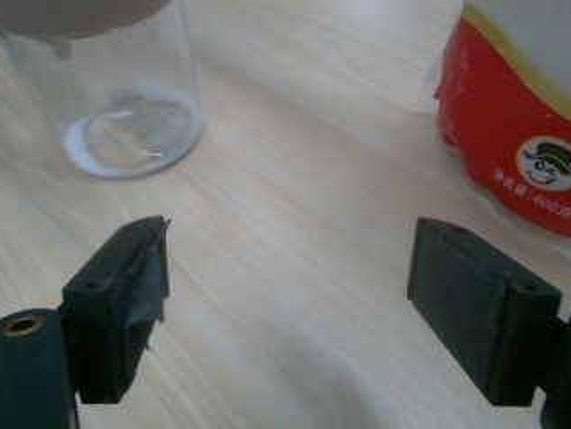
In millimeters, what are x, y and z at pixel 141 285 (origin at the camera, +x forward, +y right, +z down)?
(76, -29, 14)

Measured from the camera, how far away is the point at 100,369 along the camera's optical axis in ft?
0.210

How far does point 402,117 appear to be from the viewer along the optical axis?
22.1cm

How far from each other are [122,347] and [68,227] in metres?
0.130

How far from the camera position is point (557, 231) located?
164 millimetres

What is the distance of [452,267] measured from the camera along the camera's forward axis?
0.086 meters

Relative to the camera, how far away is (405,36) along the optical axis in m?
0.278

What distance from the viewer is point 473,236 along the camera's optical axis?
89 mm

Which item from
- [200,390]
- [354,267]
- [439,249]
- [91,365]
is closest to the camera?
[91,365]

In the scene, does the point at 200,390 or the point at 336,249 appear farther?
the point at 336,249

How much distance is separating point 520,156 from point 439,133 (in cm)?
5.1

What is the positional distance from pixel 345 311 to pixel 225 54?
198 millimetres

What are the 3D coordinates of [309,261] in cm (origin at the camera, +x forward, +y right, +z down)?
(16.3, 1.0, 2.0)

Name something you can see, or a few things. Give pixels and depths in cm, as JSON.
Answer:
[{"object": "sugar bag", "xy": [552, 115], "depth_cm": 13.9}]

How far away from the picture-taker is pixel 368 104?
229 millimetres

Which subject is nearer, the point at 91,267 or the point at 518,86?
the point at 91,267

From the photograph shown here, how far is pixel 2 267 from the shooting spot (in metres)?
0.159
